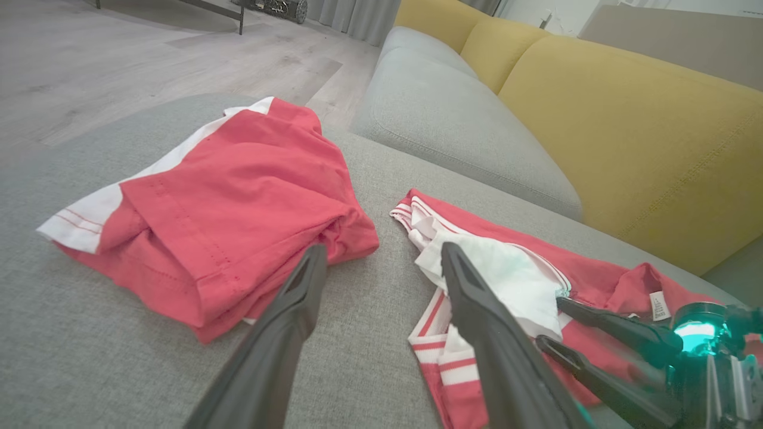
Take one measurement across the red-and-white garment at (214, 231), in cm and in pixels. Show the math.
Real span ≈ 18.4 cm
Edge pixels: (125, 287), (342, 154)
Span in the image = √((342 - 125)² + (287 - 154)²) = 255 px
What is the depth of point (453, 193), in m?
0.359
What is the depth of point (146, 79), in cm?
102.8
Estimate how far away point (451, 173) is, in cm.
42.5
